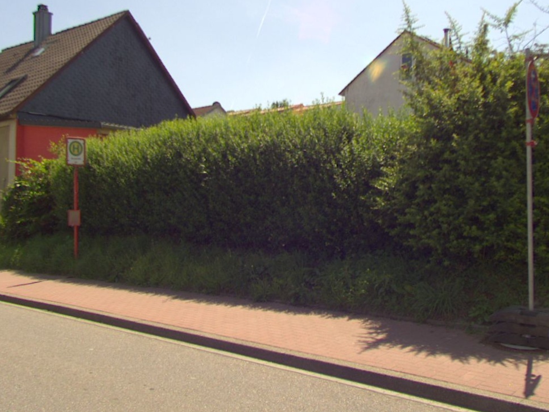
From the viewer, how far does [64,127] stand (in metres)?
17.9

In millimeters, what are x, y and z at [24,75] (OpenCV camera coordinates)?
(-10235, -5186, 23102)

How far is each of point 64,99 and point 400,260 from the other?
668 inches

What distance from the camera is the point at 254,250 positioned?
1014 centimetres

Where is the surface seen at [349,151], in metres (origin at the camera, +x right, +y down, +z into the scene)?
(1.17, -0.83, 8.91)

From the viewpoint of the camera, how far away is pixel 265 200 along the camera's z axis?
9.74 m

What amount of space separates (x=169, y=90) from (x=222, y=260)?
54.5 feet

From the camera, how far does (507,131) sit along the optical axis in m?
6.82

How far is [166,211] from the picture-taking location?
11442mm

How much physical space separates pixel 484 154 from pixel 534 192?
1006 millimetres

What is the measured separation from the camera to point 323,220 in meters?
8.78

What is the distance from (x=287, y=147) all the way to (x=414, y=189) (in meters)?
2.68

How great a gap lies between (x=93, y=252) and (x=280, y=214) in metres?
4.86

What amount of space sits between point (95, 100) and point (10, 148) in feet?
12.5

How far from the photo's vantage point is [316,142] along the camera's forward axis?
917 centimetres

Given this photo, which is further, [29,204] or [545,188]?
[29,204]

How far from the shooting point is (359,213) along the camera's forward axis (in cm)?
854

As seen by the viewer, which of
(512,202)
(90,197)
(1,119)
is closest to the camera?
(512,202)

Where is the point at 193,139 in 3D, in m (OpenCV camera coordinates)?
(-1.66, -1.31, 11.53)

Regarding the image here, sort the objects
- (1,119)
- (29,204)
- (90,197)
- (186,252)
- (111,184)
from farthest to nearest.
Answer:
(1,119) → (29,204) → (90,197) → (111,184) → (186,252)

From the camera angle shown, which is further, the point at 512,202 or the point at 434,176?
the point at 434,176

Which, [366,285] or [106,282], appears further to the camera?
[106,282]

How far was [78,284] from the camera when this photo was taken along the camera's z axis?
448 inches
